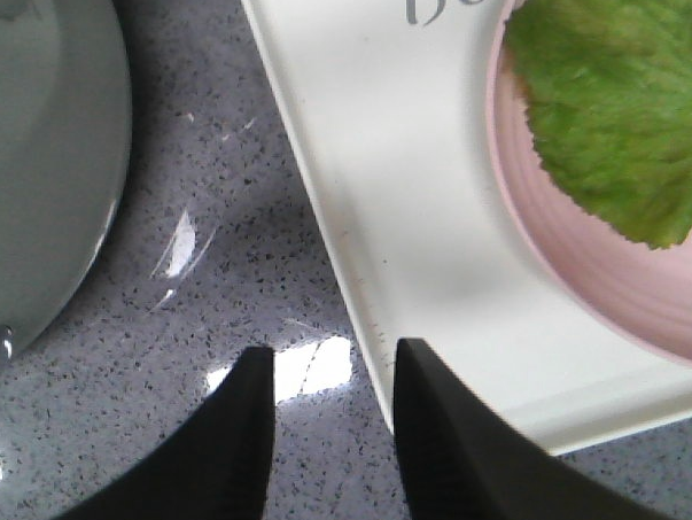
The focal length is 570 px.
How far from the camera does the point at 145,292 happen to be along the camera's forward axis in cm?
24.6

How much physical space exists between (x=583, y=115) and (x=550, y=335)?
0.087 metres

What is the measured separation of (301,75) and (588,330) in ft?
0.510

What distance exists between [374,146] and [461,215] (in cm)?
4.6

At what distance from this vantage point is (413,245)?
0.236 metres

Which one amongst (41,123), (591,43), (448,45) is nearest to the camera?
(41,123)

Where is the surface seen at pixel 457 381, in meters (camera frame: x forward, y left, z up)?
(0.100, -0.019, -0.021)

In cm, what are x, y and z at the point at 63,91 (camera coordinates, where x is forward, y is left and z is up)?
(17.4, 8.7, 5.2)

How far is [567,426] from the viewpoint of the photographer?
0.233 m

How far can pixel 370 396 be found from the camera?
24.2cm

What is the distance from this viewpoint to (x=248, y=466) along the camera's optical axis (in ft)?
0.277

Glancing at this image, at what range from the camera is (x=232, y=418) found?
86 millimetres

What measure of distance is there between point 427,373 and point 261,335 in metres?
0.152

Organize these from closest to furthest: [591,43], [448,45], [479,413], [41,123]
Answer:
[479,413] → [41,123] → [591,43] → [448,45]

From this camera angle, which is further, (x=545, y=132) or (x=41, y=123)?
(x=545, y=132)

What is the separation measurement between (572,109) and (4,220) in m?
0.190

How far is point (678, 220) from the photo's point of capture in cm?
20.8

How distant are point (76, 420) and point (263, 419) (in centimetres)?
18.8

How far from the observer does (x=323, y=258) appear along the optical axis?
241 mm

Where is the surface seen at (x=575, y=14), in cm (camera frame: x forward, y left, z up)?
(20.5, -8.2, 8.8)

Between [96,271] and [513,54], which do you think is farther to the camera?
[96,271]

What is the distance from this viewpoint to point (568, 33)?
203mm

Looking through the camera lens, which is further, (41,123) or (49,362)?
(49,362)
